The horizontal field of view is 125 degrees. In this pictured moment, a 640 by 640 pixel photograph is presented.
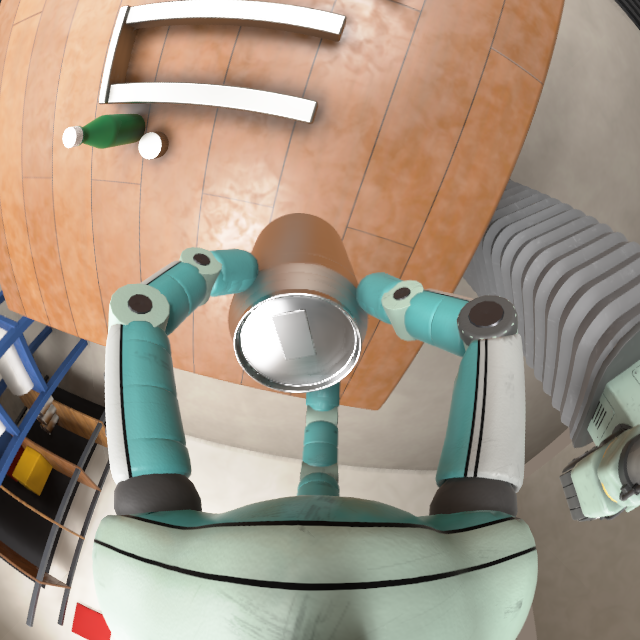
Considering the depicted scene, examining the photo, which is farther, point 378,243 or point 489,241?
point 489,241

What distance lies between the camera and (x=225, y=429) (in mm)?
2428

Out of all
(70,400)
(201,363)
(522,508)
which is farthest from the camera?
(522,508)

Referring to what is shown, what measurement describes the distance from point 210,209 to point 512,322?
1.800 ft

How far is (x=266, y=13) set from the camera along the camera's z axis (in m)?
0.262

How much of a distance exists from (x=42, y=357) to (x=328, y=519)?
11.456ft

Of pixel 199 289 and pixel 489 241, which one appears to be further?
pixel 489 241

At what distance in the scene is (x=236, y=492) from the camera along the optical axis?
224.8cm

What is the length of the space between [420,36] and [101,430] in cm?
280.7

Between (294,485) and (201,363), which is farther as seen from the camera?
(294,485)

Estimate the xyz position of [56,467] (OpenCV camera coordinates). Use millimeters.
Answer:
(-2215, 1240, 1521)

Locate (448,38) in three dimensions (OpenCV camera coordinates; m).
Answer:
(0.219, -0.481, 0.299)

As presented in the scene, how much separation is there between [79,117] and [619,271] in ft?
3.527

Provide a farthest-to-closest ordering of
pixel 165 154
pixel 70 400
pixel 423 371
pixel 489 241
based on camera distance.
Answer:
1. pixel 70 400
2. pixel 423 371
3. pixel 489 241
4. pixel 165 154

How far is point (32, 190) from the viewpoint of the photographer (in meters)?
0.427

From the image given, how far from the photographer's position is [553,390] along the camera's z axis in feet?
1.618

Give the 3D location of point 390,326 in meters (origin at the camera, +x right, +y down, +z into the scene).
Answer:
(0.161, 0.015, 0.658)

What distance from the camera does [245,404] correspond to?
218.8 cm

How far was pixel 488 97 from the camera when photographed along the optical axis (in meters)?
0.356

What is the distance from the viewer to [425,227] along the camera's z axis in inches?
20.40

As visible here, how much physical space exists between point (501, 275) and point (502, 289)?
47 mm

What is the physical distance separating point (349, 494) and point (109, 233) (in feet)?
9.419

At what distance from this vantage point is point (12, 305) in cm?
63.1
